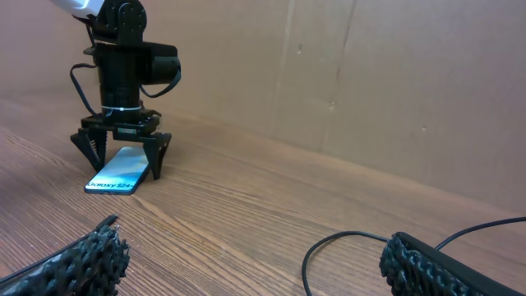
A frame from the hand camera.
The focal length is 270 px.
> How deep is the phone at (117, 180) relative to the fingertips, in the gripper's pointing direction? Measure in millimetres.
301 mm
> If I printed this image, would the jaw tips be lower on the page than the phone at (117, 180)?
yes
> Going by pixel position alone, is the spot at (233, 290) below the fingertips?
yes
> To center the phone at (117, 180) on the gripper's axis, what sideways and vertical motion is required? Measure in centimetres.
23.7 cm to the left / 16.1 cm down
